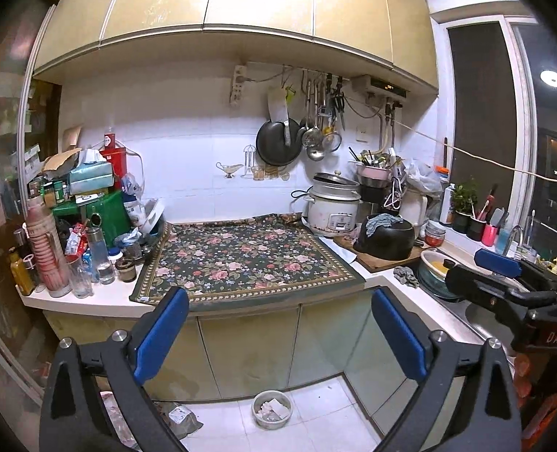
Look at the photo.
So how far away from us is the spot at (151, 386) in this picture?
66.3 centimetres
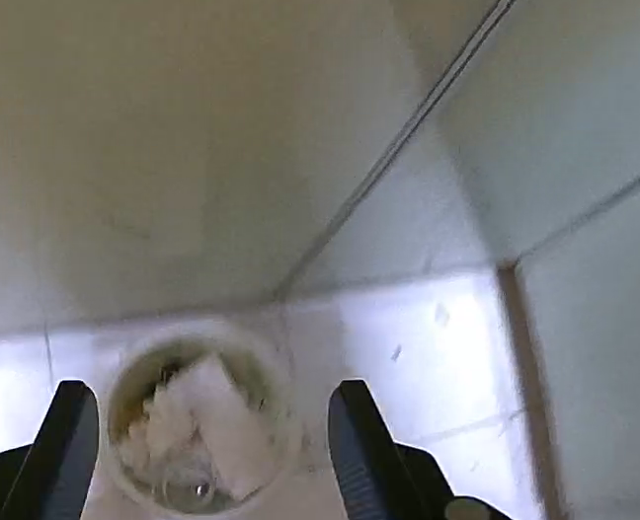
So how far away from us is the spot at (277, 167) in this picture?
38.2 centimetres
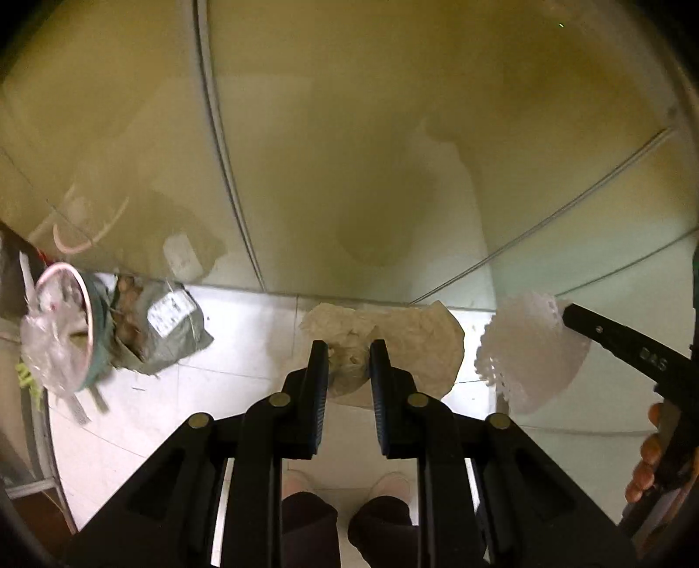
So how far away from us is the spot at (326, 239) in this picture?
35.0 centimetres
